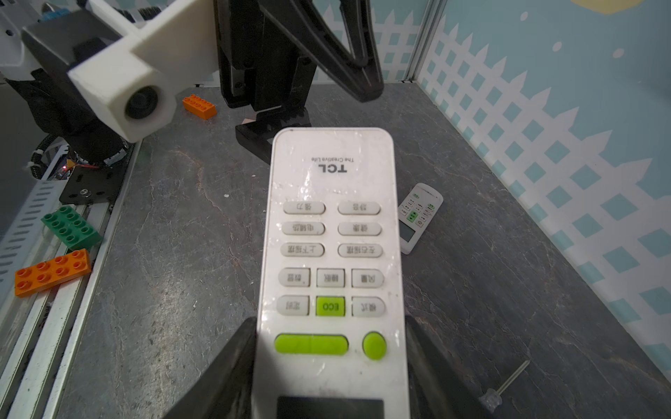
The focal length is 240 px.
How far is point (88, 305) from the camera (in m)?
0.285
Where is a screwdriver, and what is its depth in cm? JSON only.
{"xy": [490, 399], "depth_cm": 27.1}
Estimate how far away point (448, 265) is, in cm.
37.2
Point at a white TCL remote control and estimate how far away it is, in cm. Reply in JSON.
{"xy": [329, 364], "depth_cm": 8.3}
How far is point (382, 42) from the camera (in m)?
0.702
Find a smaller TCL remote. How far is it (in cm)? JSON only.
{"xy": [418, 208], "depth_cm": 40.9}
